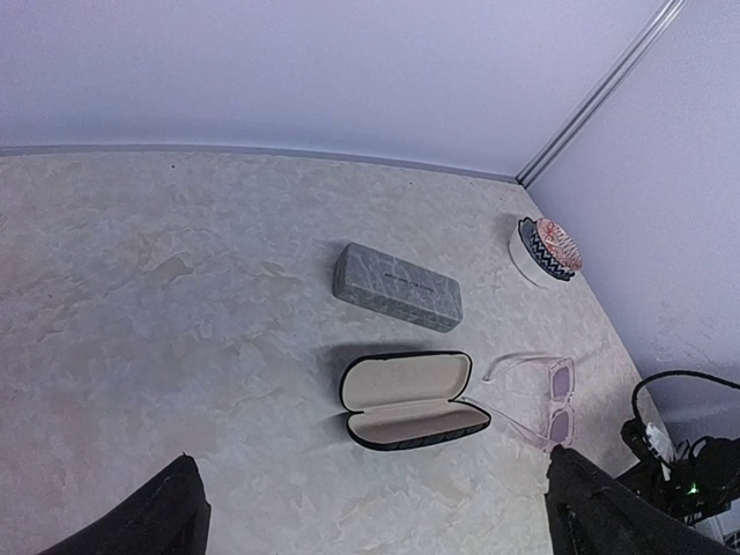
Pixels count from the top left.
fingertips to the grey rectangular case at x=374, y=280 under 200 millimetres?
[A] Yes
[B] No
[B] No

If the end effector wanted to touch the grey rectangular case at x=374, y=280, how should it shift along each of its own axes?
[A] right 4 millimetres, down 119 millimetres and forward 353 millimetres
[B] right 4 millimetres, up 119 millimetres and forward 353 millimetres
[A] right 4 millimetres, down 119 millimetres and forward 353 millimetres

